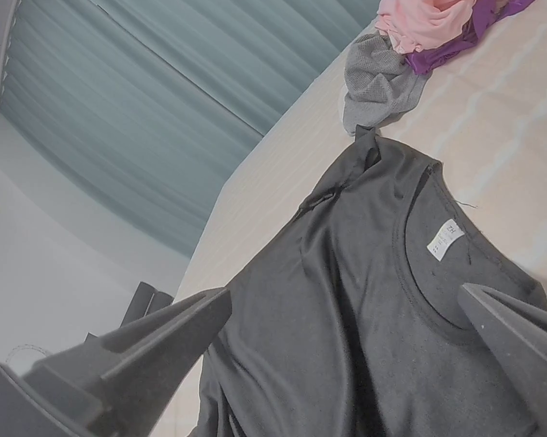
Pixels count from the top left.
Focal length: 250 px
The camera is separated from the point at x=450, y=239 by 0.166 metres.
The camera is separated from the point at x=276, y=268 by 0.396 metres.
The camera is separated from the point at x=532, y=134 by 0.122 metres.
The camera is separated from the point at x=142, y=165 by 2.023 metres.
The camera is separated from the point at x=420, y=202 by 0.210 metres.
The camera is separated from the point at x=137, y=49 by 1.404 metres.
